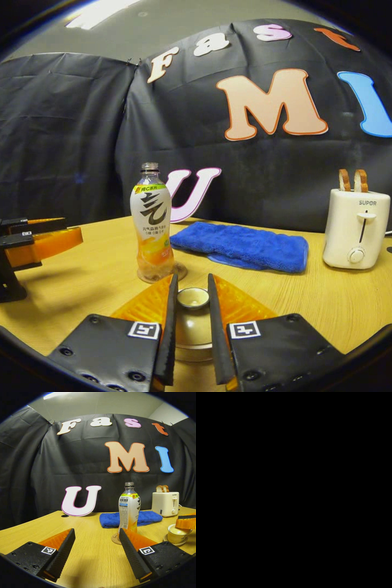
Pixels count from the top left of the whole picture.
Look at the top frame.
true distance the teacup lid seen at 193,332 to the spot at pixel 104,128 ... 122.8 centimetres
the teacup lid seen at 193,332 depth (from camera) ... 8.1 centimetres
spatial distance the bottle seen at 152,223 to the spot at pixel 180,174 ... 65.9 centimetres
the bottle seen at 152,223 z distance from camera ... 24.5 centimetres
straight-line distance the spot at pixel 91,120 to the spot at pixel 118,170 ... 44.5 centimetres
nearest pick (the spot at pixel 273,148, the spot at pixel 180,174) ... The spot at pixel 273,148
